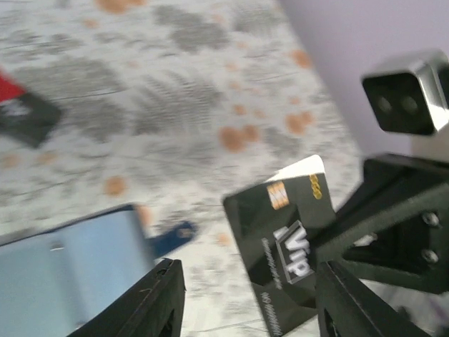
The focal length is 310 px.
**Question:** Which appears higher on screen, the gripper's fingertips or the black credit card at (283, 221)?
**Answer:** The black credit card at (283, 221).

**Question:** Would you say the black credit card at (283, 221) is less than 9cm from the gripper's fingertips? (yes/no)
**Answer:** Yes.

